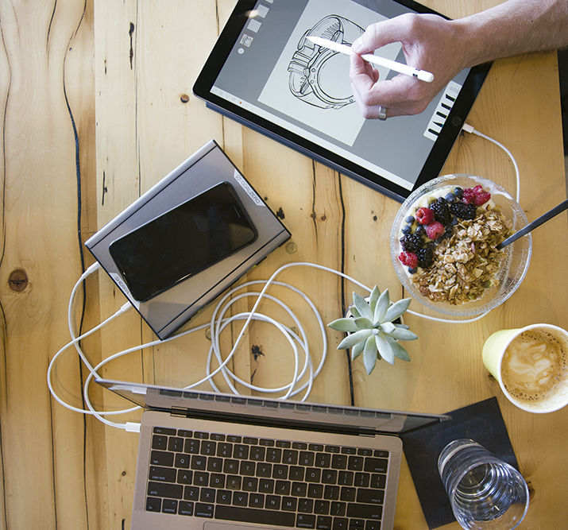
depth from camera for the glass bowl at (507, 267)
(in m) 0.647 metres or so.
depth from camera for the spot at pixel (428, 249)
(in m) 0.605 metres or so.
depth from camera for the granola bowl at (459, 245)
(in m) 0.588 metres or so.
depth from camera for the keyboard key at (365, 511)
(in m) 0.629 metres or so.
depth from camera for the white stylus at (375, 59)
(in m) 0.585 metres or so.
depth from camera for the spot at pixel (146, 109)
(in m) 0.718 metres or so.
